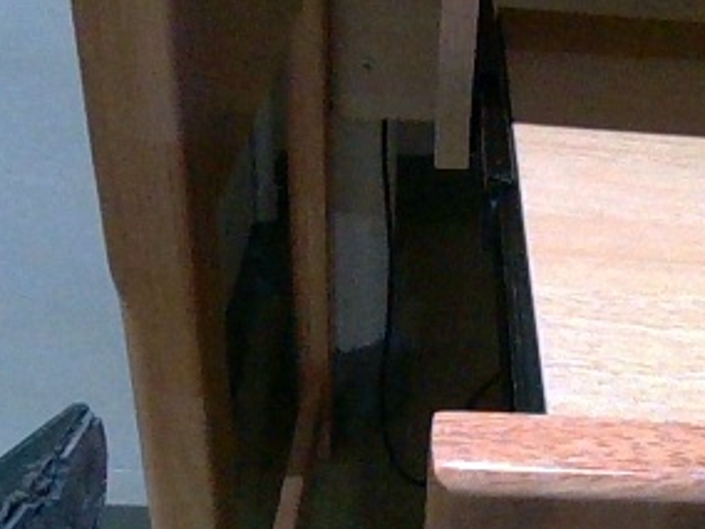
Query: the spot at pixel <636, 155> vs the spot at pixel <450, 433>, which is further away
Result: Farther: the spot at pixel <636, 155>
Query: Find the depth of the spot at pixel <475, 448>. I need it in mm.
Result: I'd say 191mm.
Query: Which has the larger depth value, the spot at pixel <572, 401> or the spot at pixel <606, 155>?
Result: The spot at pixel <606, 155> is deeper.
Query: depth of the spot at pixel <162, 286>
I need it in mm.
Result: Maybe 412mm.
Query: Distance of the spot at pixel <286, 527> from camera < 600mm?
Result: No
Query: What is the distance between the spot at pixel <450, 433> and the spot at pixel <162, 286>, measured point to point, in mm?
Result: Straight line: 239mm.
